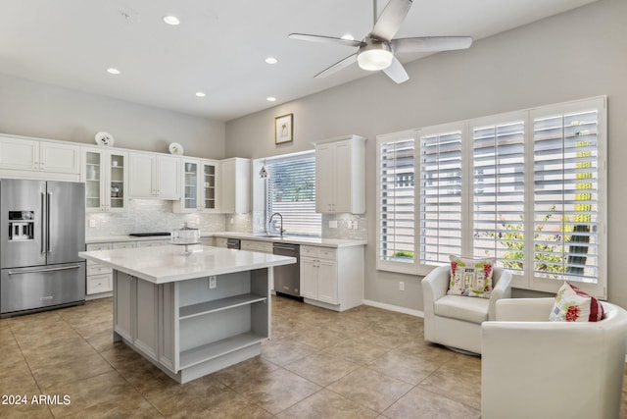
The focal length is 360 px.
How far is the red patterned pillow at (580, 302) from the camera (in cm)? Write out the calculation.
Edges: (549, 315), (605, 315)
Physical size ≈ 34.3 cm
Apparent size = 605 − 549 = 56 px
Depth = focal length × physical size ÷ apparent size = 360 × 34.3 ÷ 56 = 220.5 cm
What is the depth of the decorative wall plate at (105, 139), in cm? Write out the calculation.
Edges: (94, 138), (114, 138)
Physical size ≈ 31.6 cm
Apparent size = 114 − 94 = 20 px
Depth = focal length × physical size ÷ apparent size = 360 × 31.6 ÷ 20 = 568.8 cm
